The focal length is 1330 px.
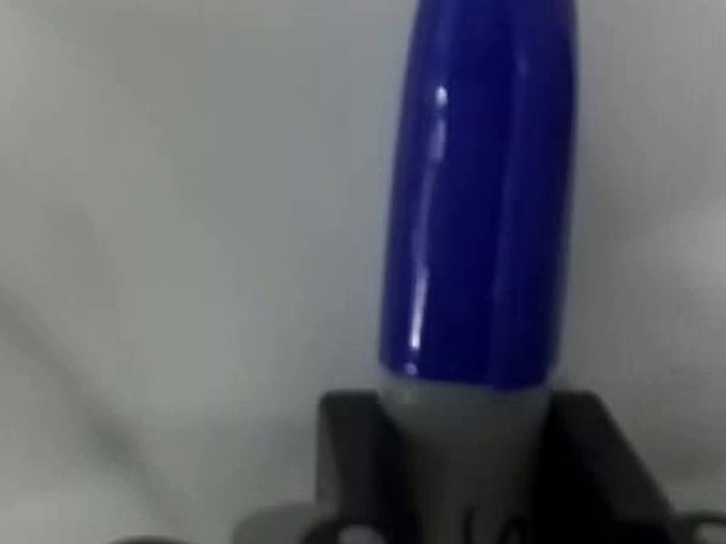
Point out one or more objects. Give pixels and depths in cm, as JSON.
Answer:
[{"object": "blue cap", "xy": [477, 168], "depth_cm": 14.4}]

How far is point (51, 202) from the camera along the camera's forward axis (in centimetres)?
16.2

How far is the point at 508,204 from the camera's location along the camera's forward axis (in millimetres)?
145

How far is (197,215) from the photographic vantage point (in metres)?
0.16

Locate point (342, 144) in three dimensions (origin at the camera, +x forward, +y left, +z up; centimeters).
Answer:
(16.2, 0.3, 1.5)

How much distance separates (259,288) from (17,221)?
31 millimetres

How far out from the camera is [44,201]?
0.16 metres

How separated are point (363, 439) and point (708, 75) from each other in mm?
59

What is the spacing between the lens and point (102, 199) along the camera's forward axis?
0.16 m

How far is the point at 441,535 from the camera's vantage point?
0.504 feet

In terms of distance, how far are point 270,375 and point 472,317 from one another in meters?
0.03

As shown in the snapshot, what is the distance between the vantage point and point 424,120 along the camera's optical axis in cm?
14.5

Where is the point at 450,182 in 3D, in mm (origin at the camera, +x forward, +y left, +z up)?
(145, -9, 9)

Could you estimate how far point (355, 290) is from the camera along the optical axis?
0.548ft
